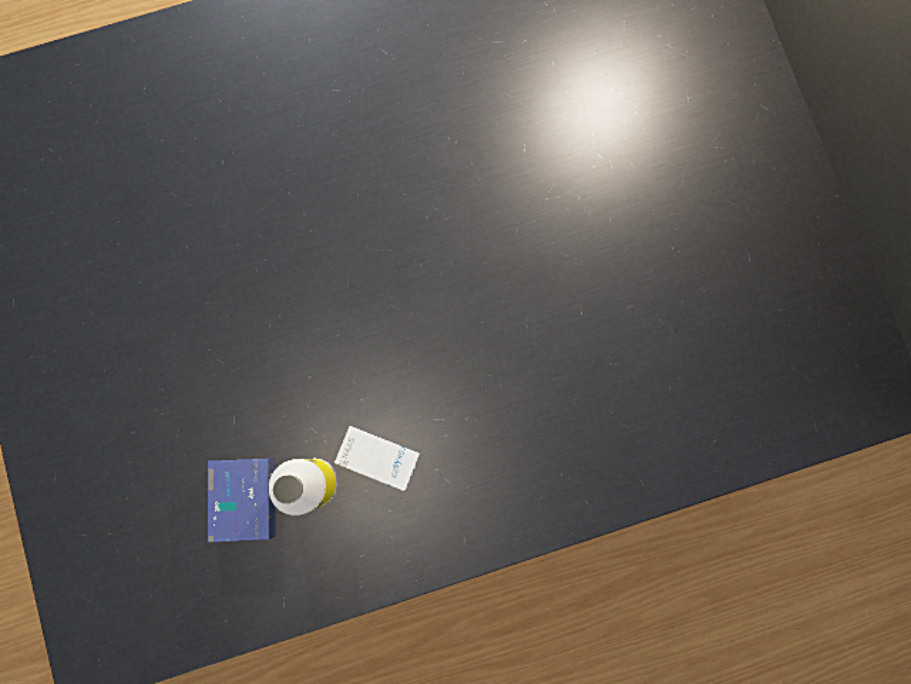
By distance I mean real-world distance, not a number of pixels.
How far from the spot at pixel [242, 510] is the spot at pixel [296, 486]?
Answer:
15.0 cm
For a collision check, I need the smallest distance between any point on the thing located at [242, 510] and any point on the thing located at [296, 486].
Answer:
1.8 cm
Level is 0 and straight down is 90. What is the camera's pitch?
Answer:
82 deg
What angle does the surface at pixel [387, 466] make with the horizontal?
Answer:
0 deg
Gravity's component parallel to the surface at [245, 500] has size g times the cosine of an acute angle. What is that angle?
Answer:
90 deg
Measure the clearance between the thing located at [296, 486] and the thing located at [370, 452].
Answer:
0.7 cm
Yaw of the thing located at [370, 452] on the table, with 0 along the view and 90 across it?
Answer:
69 deg
